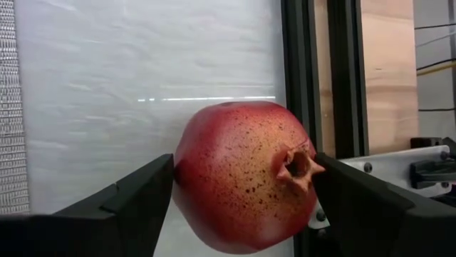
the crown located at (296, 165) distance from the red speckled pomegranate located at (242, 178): 1.0in
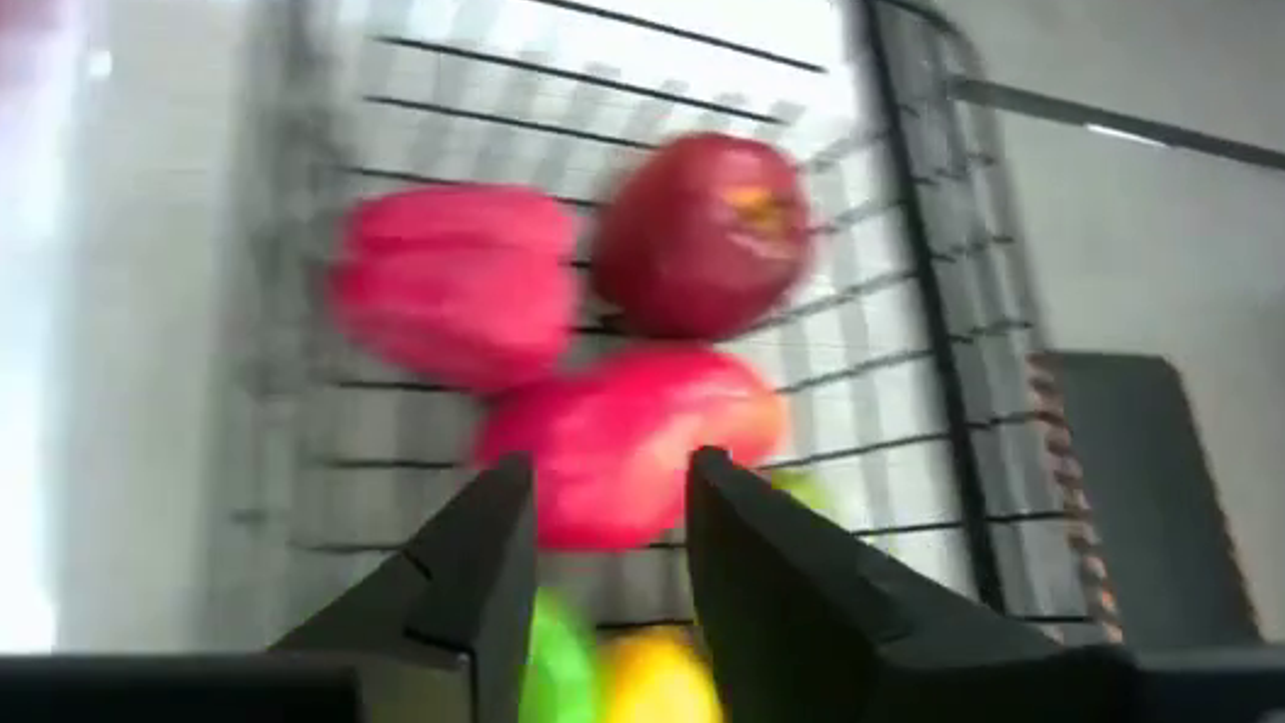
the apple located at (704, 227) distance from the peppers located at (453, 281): 3.2in
